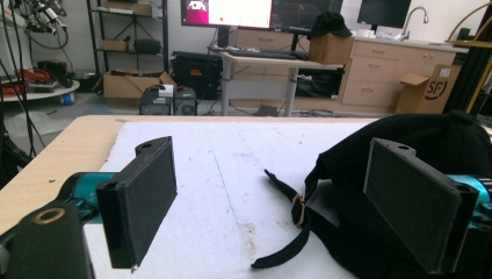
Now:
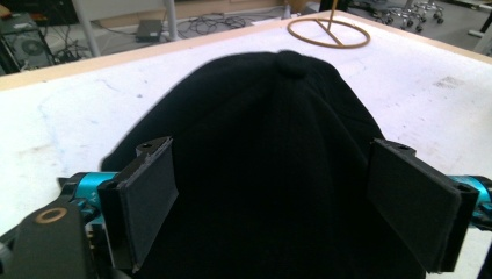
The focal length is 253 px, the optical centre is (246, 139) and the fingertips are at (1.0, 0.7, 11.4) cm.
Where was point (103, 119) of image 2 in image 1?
[279, 149]
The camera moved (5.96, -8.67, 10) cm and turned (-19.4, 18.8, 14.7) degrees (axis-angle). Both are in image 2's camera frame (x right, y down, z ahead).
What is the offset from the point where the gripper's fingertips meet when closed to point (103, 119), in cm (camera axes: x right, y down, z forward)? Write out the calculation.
Match in image 1: (279, 149)
Lens distortion: small
Without the rotation = (279, 149) rotated by (19.4, -18.8, -14.7) degrees = (185, 63)
Parallax in x = 185 - 103 = 82 px
Pixels from centre = 185 - 246 = -61 px
Depth = (focal length * move right - pixels from centre * move ahead) / parallax = (253 * 5.96 - (-61) * 10) / 82 = (1507.88 - (-610)) / 82 = 2117.88 / 82 = 25.8 cm
Right of the camera = (x - centre x) * depth / focal length = (103 - 246) * 25.8 / 253 = -14.6 cm
Down from the camera = (y - centre y) * depth / focal length = (119 - 139) * 25.8 / 253 = -2.0 cm
Offset = (right, down, depth) - fingertips = (-14.6, -2.0, 25.8) - (1.0, 0.7, 11.4) = (-15.6, -2.7, 14.4) cm
Between the fingers? no
